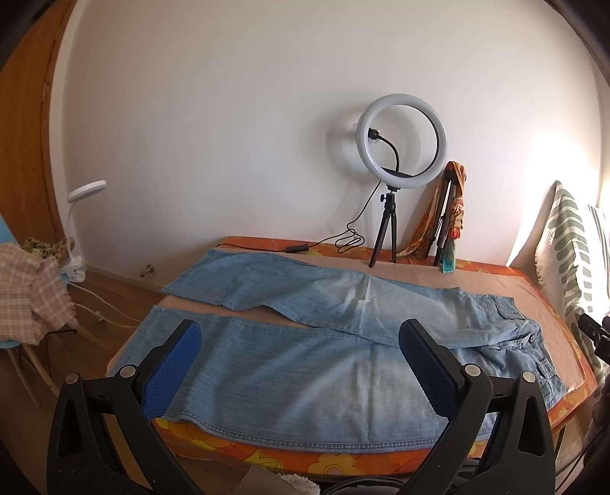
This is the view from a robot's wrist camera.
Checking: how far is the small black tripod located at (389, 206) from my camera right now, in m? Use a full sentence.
The range from the camera to the small black tripod located at (389, 206) is 0.597 m.

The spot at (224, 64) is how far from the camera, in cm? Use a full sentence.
From the viewpoint of this photo, the spot at (224, 64) is 52.9 cm away.

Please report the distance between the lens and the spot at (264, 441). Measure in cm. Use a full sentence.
The spot at (264, 441) is at a depth of 23.2 cm.

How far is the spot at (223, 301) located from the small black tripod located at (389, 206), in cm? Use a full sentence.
Measured in 3D, the distance from the spot at (223, 301) to the small black tripod located at (389, 206) is 48.3 cm.

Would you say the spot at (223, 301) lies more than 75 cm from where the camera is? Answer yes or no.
No

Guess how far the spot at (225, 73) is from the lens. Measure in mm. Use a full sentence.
The camera is separated from the spot at (225, 73) by 546 mm.

